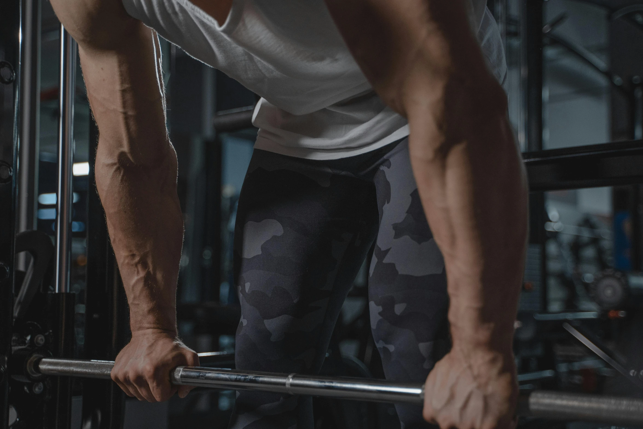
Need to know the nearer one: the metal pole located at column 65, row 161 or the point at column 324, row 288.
the point at column 324, row 288

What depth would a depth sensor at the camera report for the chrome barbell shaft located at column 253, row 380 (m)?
roughly 1.15 m

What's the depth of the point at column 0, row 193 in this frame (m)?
roughly 1.47 m

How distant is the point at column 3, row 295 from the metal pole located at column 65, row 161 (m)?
roughly 0.30 m

